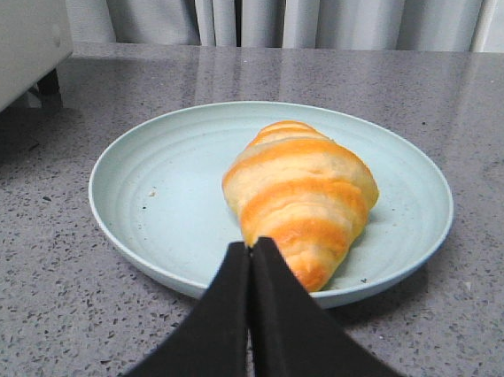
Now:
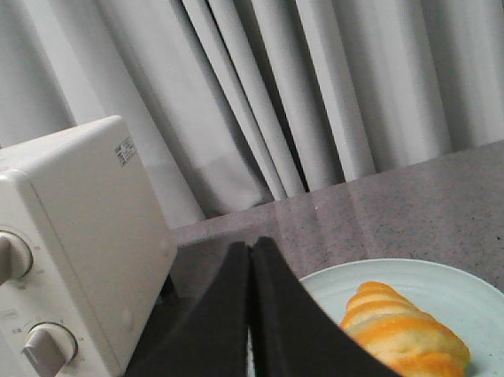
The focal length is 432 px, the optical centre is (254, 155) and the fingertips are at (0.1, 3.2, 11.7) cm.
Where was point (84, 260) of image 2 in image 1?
out of view
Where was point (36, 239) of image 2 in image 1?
out of view
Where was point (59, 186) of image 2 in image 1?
out of view
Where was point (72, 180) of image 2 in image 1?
out of view
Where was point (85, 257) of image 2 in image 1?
out of view
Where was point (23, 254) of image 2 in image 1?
out of view
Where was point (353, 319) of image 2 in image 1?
[265, 139]
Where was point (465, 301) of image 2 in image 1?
[381, 160]
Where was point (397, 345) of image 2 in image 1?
[310, 165]
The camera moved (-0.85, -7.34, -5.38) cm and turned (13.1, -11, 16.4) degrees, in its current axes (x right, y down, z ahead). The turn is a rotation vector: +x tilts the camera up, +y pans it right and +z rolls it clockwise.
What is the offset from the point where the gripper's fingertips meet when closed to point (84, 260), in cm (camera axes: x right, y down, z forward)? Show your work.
In image 1: out of view, so can't triangulate
Estimated depth ≈ 32.5 cm
Right of the camera ≈ -12.6 cm
Down from the camera ≈ 7.8 cm
From the fingertips = (right, down, depth) - fingertips = (-12.6, 7.8, 32.5) - (0.1, 3.2, 11.7) = (-12.7, 4.6, 20.8) cm
Would the fingertips close on that exact spot? no
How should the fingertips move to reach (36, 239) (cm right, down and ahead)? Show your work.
In image 1: out of view, so can't triangulate
Estimated depth ≈ 29.1 cm
Right of the camera ≈ -14.5 cm
Down from the camera ≈ 5.6 cm
From the fingertips = (right, down, depth) - fingertips = (-14.5, 5.6, 29.1) - (0.1, 3.2, 11.7) = (-14.6, 2.4, 17.4) cm
Would the fingertips close on that exact spot? no
